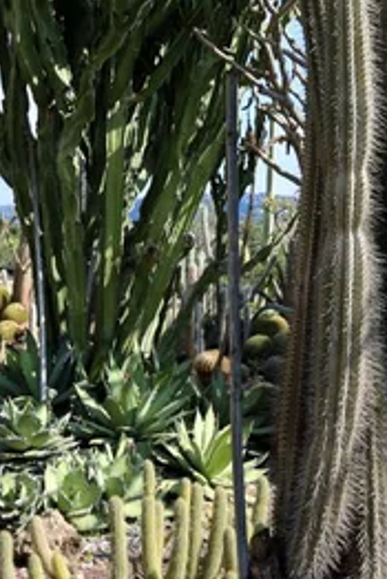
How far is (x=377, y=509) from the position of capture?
2.53 metres

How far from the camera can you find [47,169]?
21.3 feet

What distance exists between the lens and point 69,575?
4.75 metres

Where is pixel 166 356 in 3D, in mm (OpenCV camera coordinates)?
(-186, 465, 7223)

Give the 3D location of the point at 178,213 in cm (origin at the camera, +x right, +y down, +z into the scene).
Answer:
(-11, -53, 699)

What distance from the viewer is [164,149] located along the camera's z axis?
676 cm

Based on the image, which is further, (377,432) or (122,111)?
(122,111)

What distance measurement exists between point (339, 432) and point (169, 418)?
13.6ft

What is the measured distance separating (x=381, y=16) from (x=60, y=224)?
13.7 ft

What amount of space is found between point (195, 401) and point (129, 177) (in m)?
1.68

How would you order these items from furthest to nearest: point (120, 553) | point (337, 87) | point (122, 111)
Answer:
point (122, 111) > point (120, 553) > point (337, 87)

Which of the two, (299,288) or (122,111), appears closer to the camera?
(299,288)

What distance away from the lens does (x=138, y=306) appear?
693 cm

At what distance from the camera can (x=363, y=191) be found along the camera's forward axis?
238 centimetres

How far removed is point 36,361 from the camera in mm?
6652

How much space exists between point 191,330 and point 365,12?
6.98m

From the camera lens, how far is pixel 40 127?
6359 mm

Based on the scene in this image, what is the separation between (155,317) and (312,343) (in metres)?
4.76

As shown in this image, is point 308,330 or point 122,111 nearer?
point 308,330

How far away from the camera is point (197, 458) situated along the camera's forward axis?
6182 millimetres

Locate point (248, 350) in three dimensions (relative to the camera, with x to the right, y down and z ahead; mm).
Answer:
(527, 563, 9682)

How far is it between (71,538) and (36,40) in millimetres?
2852

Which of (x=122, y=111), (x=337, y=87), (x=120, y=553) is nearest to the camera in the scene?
(x=337, y=87)
